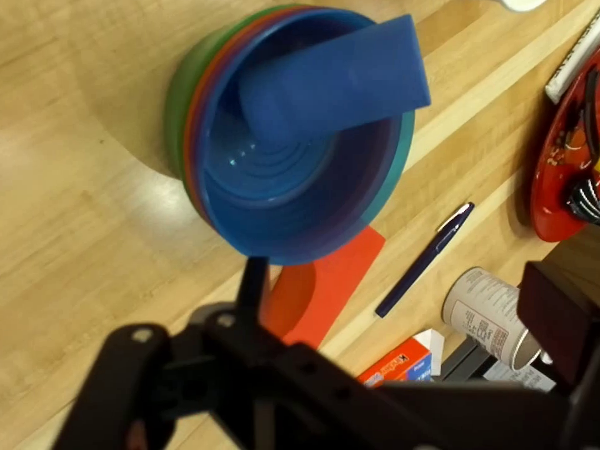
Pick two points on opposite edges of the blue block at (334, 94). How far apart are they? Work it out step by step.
Physical size ≈ 3.8 cm
Edges: (321, 42), (344, 129)
Size in pixels = √((344 − 321)² + (129 − 42)²) = 90 px
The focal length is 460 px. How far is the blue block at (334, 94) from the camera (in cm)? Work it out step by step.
Depth = focal length × physical size / size in pixels = 460 × 3.8 / 90 = 19.4 cm
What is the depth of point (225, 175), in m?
0.23
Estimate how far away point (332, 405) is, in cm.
8.0
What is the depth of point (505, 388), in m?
0.10
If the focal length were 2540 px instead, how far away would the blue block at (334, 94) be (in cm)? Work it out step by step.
Depth = focal length × physical size / size in pixels = 2540 × 3.8 / 90 = 107.2 cm
